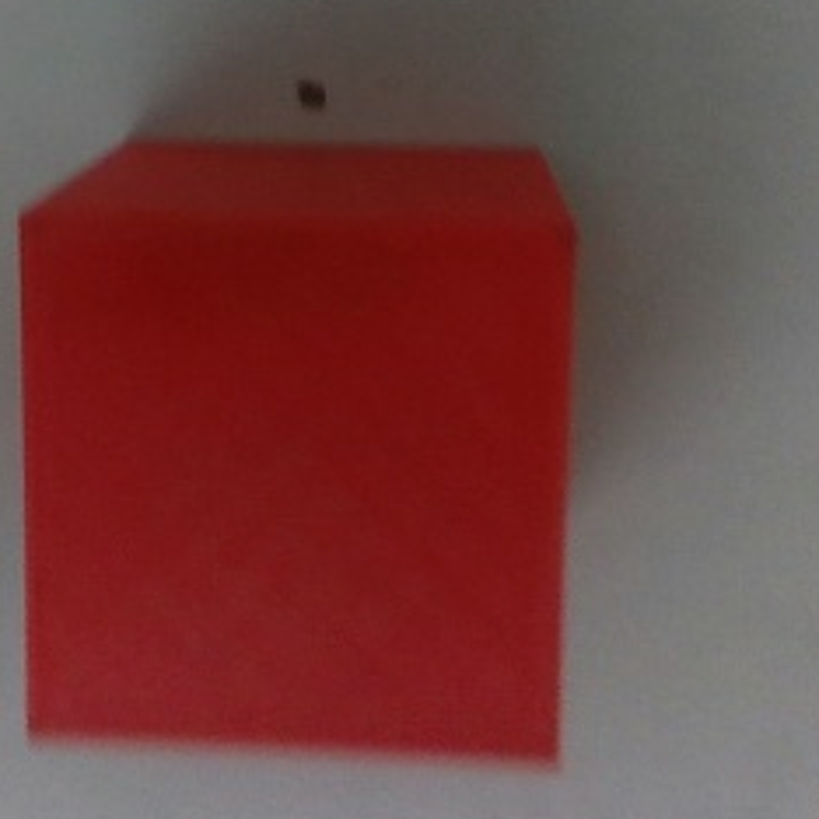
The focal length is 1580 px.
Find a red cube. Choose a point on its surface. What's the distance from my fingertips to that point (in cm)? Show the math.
Where the fingertips would meet: pixel (350, 648), depth ~ 11.9 cm
Red cube: pixel (295, 302), depth ~ 14.2 cm
Forward = object depth - fingertip depth = 14.2 - 11.9 = 2.3 cm
Right of the fingertips ~ -0.4 cm
Down from the fingertips ~ -2.5 cm
Total distance = sqrt(forward**2 + right**2 + down**2) = sqrt(2.3**2 + (-0.4)**2 + (-2.5)**2) = 3.4 cm
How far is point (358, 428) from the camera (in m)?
0.143
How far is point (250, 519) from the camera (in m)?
0.145
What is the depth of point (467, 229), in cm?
14.0
